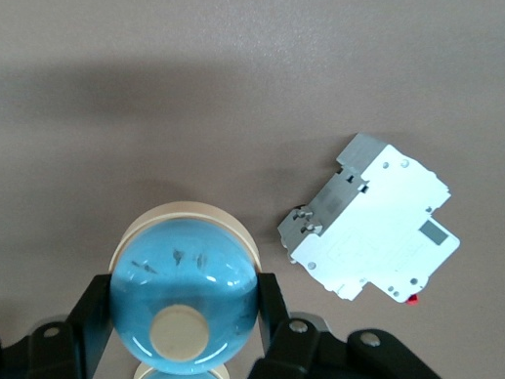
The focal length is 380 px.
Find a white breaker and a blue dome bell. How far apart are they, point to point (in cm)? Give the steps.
White breaker: at (373, 220), depth: about 18.4 cm
Blue dome bell: at (183, 292), depth: about 12.7 cm
Offset across the image: about 9.0 cm
Depth offset = 18.4 - 12.7 = 5.7 cm
Total distance = sqrt(offset across the image^2 + depth offset^2) = sqrt(9.0^2 + 5.7^2) = 10.7 cm
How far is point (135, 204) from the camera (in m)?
0.22
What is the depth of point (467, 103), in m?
0.21
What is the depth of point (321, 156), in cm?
21.1
